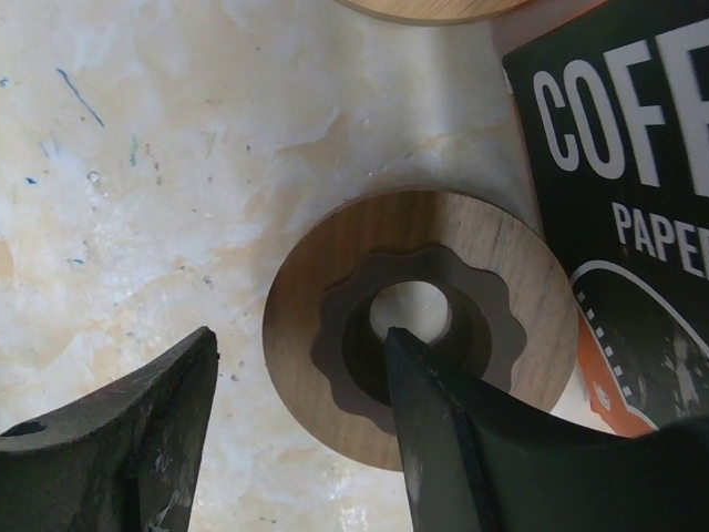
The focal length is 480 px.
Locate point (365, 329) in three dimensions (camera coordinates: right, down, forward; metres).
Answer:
(0.003, 0.023, 0.175)

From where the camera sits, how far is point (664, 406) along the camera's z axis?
0.405 feet

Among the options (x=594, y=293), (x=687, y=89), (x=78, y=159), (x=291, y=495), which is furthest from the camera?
(x=291, y=495)

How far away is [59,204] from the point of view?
174mm

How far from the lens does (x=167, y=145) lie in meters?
0.166

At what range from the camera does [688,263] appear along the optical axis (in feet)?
0.305

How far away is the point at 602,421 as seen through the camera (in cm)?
19.1

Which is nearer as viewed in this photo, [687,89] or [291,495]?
[687,89]

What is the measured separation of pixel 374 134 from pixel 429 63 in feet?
0.090

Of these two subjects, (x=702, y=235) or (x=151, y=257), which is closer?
(x=702, y=235)

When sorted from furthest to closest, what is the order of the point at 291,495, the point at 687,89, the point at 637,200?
the point at 291,495 > the point at 637,200 > the point at 687,89

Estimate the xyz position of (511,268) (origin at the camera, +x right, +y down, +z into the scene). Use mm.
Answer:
(46, 1, 146)

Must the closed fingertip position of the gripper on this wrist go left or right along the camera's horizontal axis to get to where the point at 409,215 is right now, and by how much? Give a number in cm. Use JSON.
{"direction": "right", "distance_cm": 3.2}

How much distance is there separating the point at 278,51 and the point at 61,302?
13.2 centimetres

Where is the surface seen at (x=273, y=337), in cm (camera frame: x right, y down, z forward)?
(-2.7, 2.4, 15.7)

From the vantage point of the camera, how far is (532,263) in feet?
0.479

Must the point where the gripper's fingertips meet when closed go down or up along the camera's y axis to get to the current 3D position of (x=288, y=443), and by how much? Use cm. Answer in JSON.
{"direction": "down", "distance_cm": 5.4}

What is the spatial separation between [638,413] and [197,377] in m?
0.122

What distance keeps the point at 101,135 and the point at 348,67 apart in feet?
0.300

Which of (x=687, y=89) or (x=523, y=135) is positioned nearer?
(x=687, y=89)

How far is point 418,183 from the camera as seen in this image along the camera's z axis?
166 millimetres

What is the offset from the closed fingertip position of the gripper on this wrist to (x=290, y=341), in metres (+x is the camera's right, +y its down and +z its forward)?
(-0.005, 0.004, 0.009)

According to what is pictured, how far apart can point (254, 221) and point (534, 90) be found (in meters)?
0.099

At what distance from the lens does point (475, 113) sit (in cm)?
15.9

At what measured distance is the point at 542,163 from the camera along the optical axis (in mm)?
150

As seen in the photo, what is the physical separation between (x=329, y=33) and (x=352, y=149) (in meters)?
0.037

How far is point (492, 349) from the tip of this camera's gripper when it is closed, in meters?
0.059
